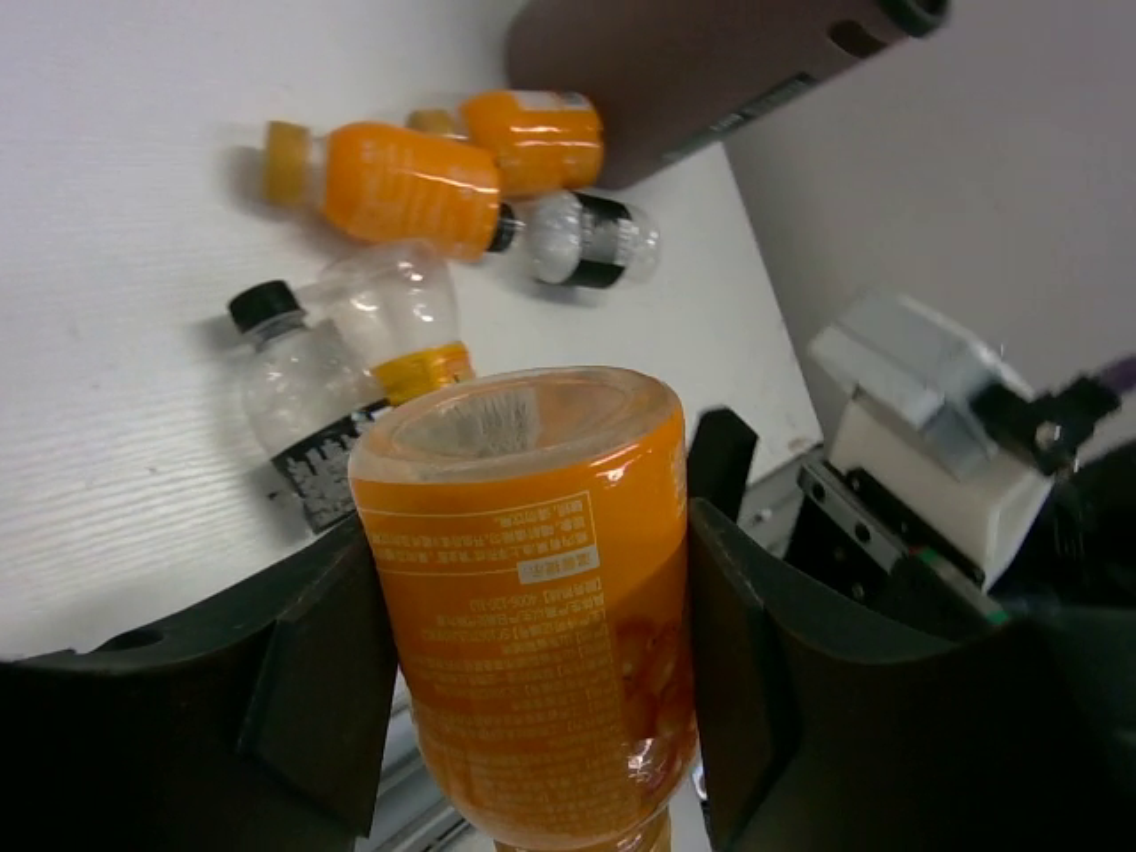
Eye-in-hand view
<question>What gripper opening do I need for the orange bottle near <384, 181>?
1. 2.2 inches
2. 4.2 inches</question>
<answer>1</answer>
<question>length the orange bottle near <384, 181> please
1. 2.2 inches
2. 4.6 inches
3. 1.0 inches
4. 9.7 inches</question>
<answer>2</answer>
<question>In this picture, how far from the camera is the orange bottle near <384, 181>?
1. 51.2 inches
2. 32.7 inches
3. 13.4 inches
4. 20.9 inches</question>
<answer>3</answer>
